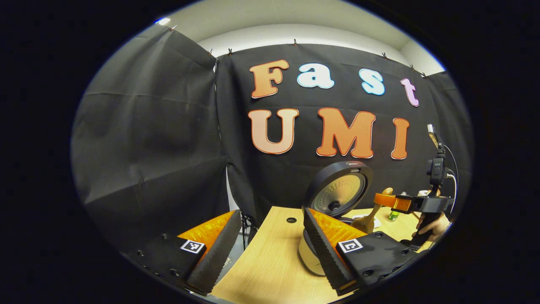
Operator: Can you see whether the point at x=214, y=205 or the point at x=347, y=92 is farther from the camera? Reply in plain English.
Robot: the point at x=214, y=205
Operator: Tell me the distance from the viewpoint to the point at x=333, y=145. Reply in plain English.
Robot: I'd say 0.719 m.
Operator: How far does the point at x=333, y=127 lie from the point of view of this shot? Reply in plain English.
Robot: Close to 0.699 m.
Operator: I'm trying to tell which is farther from the camera, the point at x=238, y=187 or the point at x=354, y=129. Reply in plain English.
Robot: Probably the point at x=238, y=187.
Operator: How much distance separates the camera from the point at x=290, y=59? Reply in plain English.
Robot: Around 0.701 m.
Operator: Distance between the point at x=333, y=145 and the point at x=238, y=187 please
Reply in plain English.
Robot: It's about 0.764 m.
